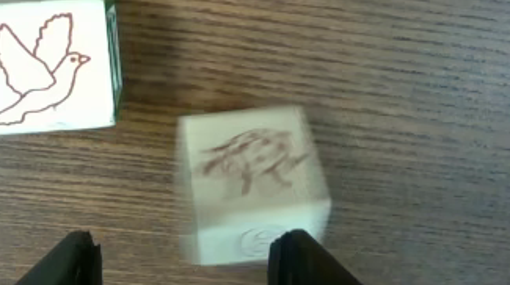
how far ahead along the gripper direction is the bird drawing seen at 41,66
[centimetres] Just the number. 3.2
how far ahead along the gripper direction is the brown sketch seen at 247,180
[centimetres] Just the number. 3.0
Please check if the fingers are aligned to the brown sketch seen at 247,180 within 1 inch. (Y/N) Y
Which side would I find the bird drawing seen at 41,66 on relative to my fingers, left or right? left
